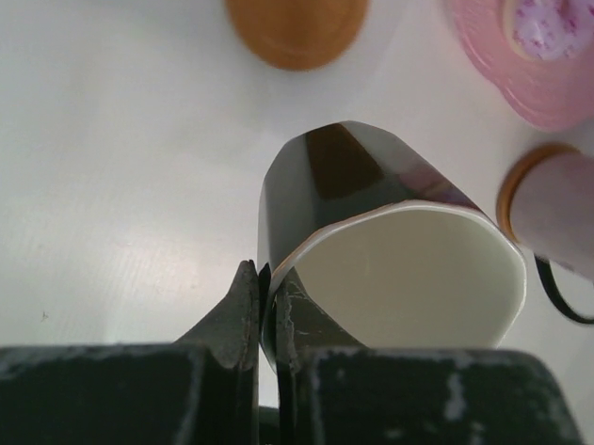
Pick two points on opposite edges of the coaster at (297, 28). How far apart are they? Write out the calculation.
Physical size ≈ 7.6 cm
Edges: (236, 31), (358, 31)
Size in the image = 358 - 236 = 122 px
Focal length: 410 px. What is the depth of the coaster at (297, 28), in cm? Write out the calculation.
Distance from the camera = focal length * physical size / size in the image = 410 * 7.6 / 122 = 25.5 cm
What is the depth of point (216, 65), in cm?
24.1
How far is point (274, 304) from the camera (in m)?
0.10
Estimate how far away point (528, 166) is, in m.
0.32
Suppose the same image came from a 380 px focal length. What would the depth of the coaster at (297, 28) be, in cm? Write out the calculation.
Distance from the camera = focal length * physical size / size in the image = 380 * 7.6 / 122 = 23.7 cm
